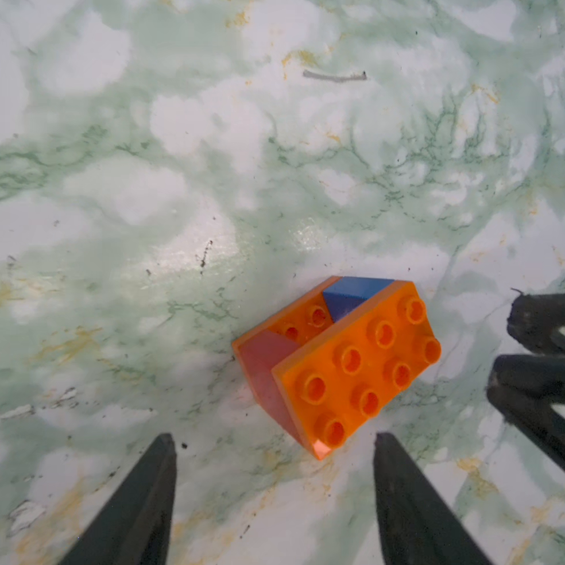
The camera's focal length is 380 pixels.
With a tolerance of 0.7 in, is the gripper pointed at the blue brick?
no
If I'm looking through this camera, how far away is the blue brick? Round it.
7 in
